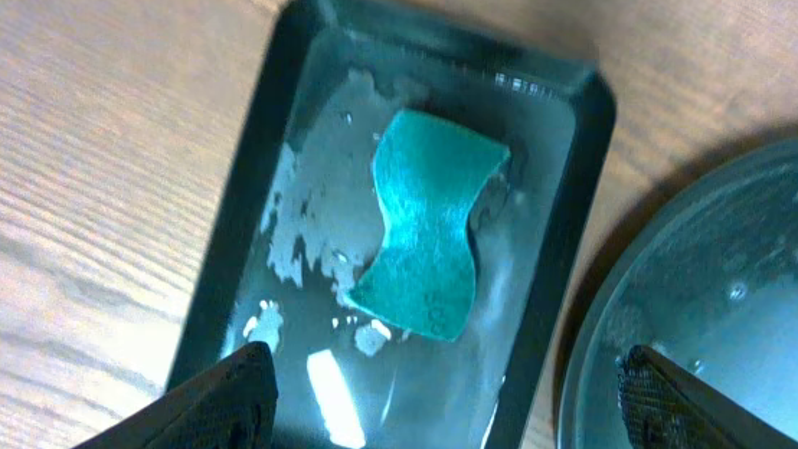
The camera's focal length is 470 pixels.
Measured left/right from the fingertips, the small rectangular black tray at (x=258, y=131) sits 10.5 centimeters to the left.
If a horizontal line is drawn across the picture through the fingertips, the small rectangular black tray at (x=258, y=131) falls above it.
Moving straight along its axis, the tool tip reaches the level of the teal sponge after 15.4 centimeters.
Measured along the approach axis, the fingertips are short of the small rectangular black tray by 17.8 centimeters.
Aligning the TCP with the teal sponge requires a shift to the left.
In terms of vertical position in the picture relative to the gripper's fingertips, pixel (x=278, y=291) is further up.
